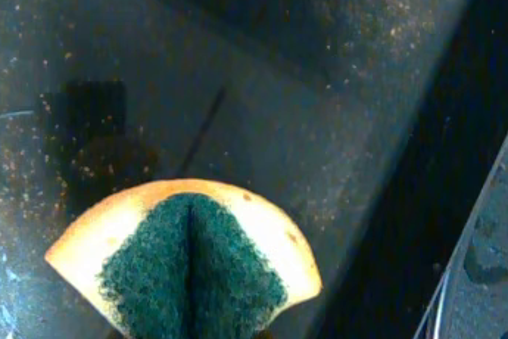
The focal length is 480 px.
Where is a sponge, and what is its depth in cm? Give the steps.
Position in the image: (186, 258)
Endpoints: (123, 192), (256, 332)
Apparent span = √((256 − 123)² + (332 − 192)²) = 193 px
Real span ≈ 3.4 cm
Distance from the camera = focal length × real span / apparent span = 480 × 3.4 / 193 = 8.5 cm
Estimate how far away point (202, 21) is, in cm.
17.3
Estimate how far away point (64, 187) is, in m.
0.165
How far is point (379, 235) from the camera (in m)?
0.185
